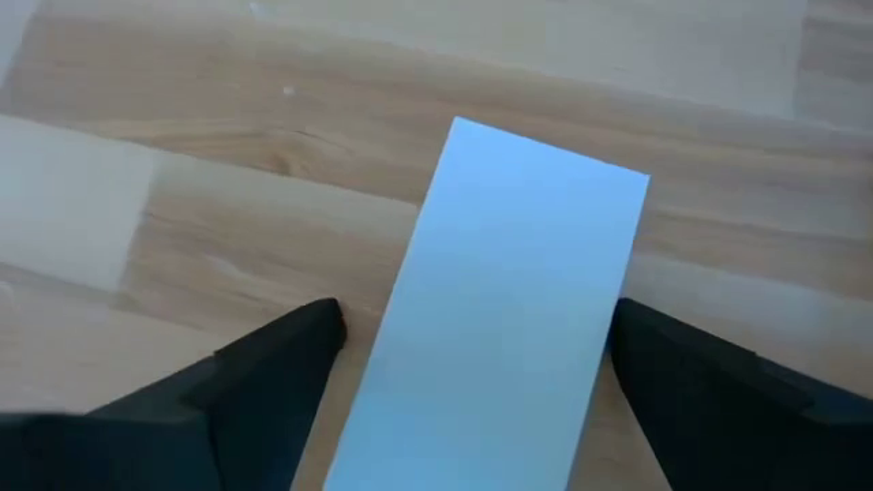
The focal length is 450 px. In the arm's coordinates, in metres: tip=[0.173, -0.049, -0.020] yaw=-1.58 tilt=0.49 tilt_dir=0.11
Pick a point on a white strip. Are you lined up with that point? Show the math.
White strip: at (505, 314)
Going straight down, the gripper lands at: (475, 319)
Offset right in the image: about 0.006 m
Offset up in the image: about 0.002 m
Image right, in the arm's axes = (cos(yaw), sin(yaw)) = (cos(-1.58), sin(-1.58)) = (-0.009, -1.000)
Image up, in the arm's axes = (-sin(yaw), cos(yaw)) = (1.000, -0.009)
Move = offset right * image right + offset up * image up = 0.006 * (-0.009, -1.000) + 0.002 * (1.000, -0.009) = (0.002, -0.006) m
Target = tip + move = (0.173, -0.049) + (0.002, -0.006) = (0.175, -0.055) m
Distance to move = sqrt(0.002^2 + (-0.006)^2) = 0.006 m
Lined up (within 0.02 m)? 0.006 < 0.02, so yes
